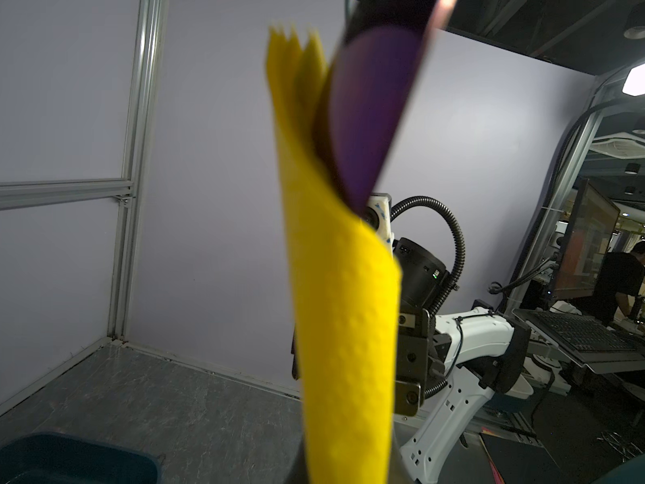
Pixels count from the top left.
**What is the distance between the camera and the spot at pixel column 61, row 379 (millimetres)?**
around 645 millimetres

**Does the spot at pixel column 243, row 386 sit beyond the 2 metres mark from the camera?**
no

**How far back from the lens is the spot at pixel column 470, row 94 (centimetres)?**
around 61.8 centimetres

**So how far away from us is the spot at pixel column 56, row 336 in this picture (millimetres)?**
around 665 millimetres

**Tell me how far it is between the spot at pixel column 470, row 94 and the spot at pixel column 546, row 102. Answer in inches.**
around 7.1 inches

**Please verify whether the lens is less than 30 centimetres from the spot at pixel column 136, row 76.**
no

